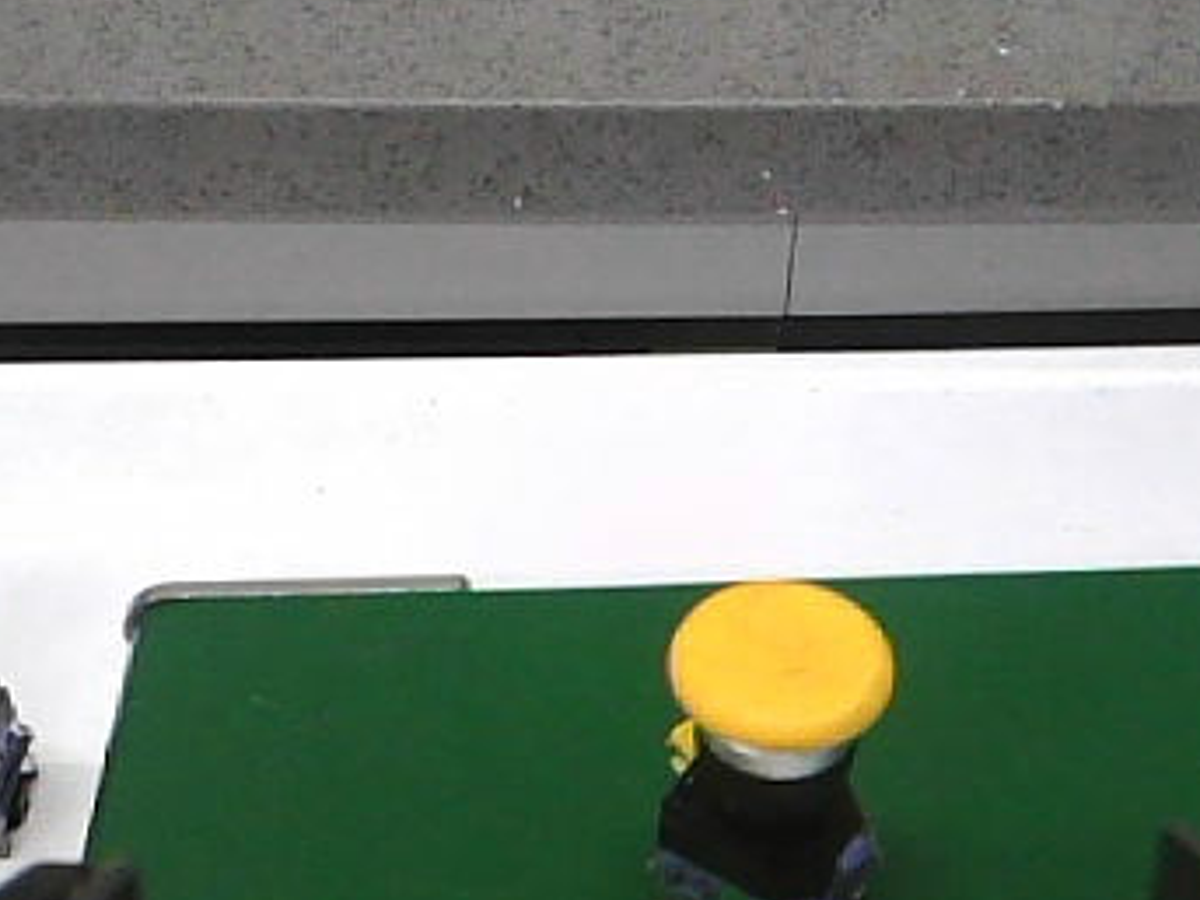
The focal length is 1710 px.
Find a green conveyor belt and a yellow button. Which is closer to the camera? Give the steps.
Green conveyor belt: at (383, 803), depth ≈ 36.0 cm
Yellow button: at (781, 663), depth ≈ 29.3 cm
Comparison: 29.3 < 36.0
Answer: yellow button
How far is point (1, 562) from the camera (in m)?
0.507
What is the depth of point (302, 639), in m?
0.392
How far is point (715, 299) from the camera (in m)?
0.579
